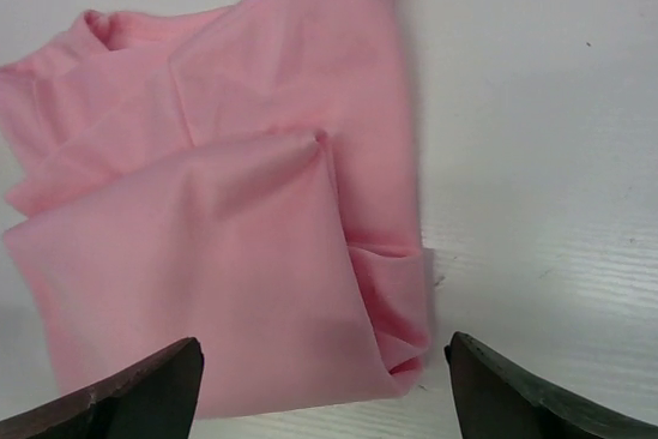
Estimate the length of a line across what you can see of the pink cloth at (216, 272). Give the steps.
True size ≈ 21.1 cm
Endpoints: (186, 16), (233, 414)
Size in the image = √((233 - 186)² + (414 - 16)²) = 401 px
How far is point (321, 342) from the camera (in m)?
0.201
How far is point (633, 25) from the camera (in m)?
0.180
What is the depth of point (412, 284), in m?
0.207
